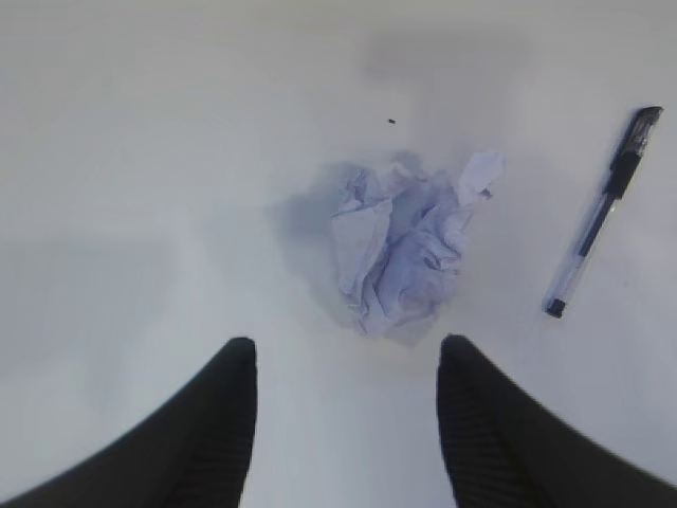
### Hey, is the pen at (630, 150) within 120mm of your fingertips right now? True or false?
false

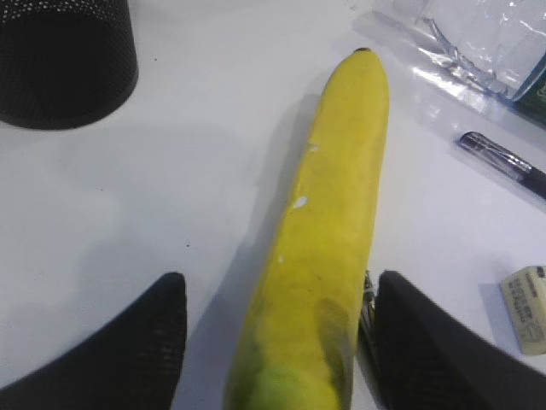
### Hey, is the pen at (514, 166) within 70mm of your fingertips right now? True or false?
false

